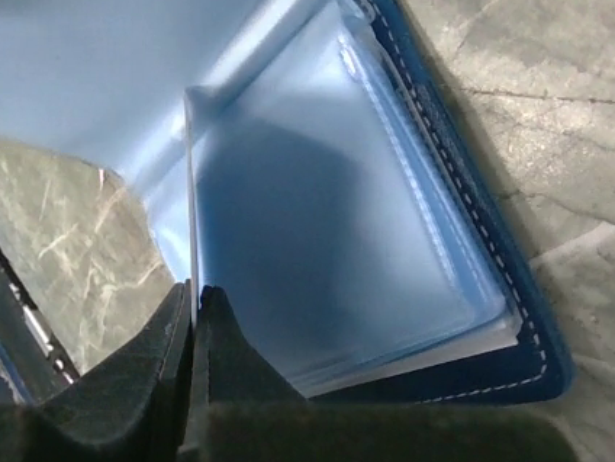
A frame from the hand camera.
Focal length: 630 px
Q1. Is the point at 96,175 farther from the camera than the point at 344,384, or is it the other way around?
A1. The point at 96,175, I'd say.

Q2. need distance the point at 16,363 to the point at 415,77
Report lengths in millimeters. Roughly is fine.
A2. Roughly 302 mm.

Q3. What's the distance from my viewpoint to the point at 464,384 in millimeters? Roughly is fine.
A3. Maybe 123 mm.

Q4. Tell me the distance from the viewpoint to the point at 76,151. Report lengths in millimeters. Roughly is fine.
A4. It's 172 mm away.

Q5. how far is it the point at 344,384 to the point at 96,175
Report lengths in millimeters. Roughly is fine.
A5. My estimate is 125 mm.

Q6. How far does the point at 345,13 lie from the point of view of this shot in millimeters? Roughly is fine.
A6. About 119 mm from the camera.

